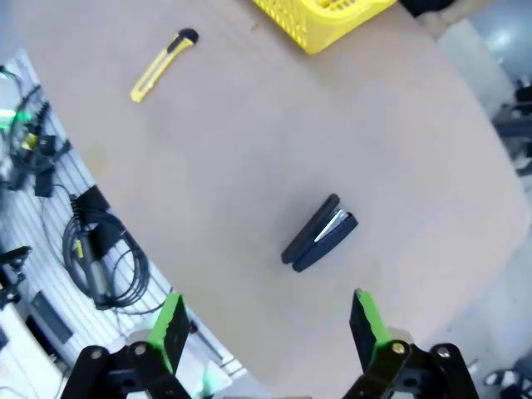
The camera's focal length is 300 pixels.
Prompt: What's the grasp width for the black hinged stapler @ (331, 224)?
A: 2.5cm
B: 5.1cm
C: 0.6cm
D: 1.2cm
Response: B: 5.1cm

Prompt: Which sits closer to the camera, the basket or the black hinged stapler @ (331, 224), in this frame?
A: the basket
B: the black hinged stapler
Response: A: the basket

Prompt: How far is the black hinged stapler @ (331, 224) from the basket @ (320, 14)?
A: 50.9cm
B: 14.6cm
C: 27.2cm
D: 95.1cm
Response: C: 27.2cm

